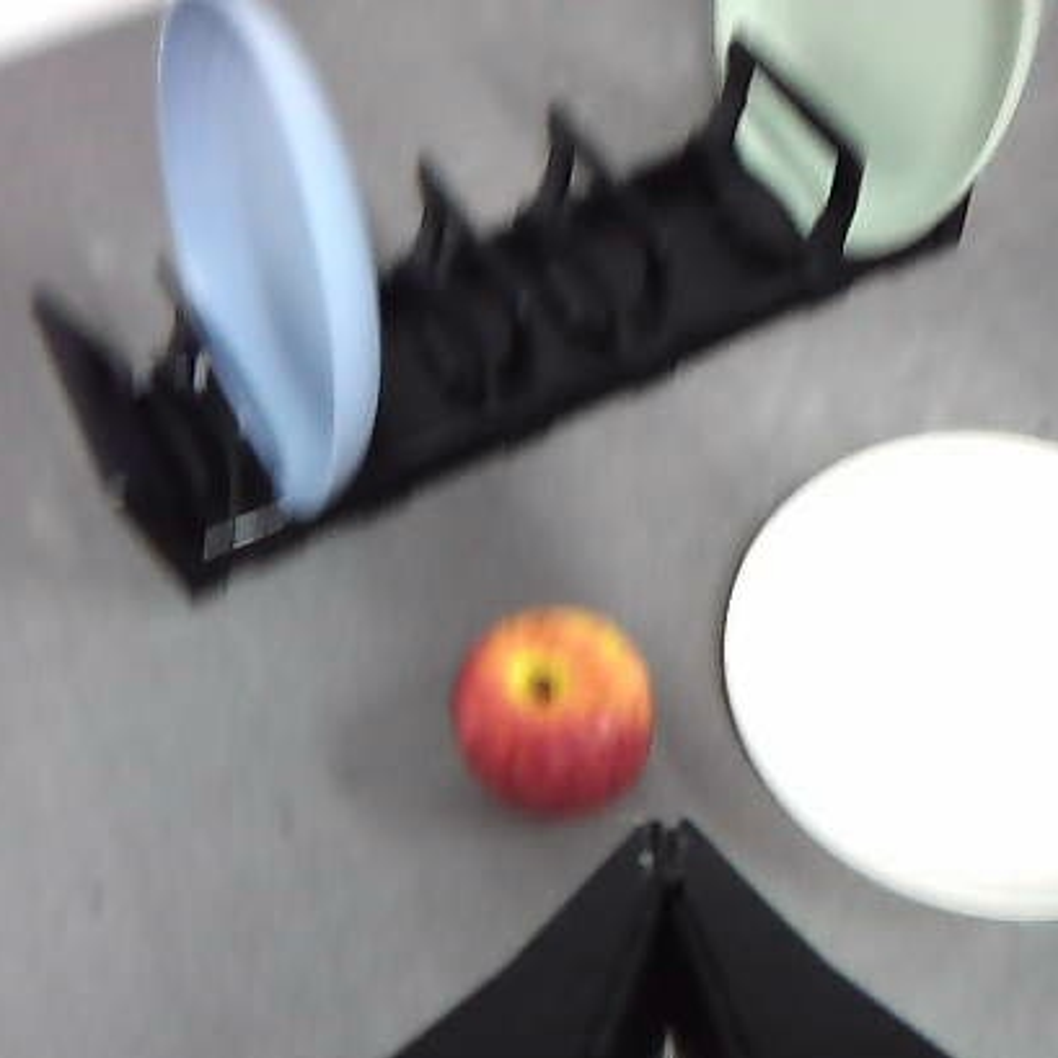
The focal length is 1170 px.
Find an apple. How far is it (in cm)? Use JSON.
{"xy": [554, 710], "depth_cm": 40.5}
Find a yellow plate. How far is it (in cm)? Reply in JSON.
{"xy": [997, 668], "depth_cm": 46.8}
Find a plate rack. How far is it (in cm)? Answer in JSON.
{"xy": [518, 311], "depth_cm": 49.2}
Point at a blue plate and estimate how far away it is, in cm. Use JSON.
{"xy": [272, 247], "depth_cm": 50.0}
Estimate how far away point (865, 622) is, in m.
0.481
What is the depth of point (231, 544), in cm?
49.8
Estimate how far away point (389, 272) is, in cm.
56.7
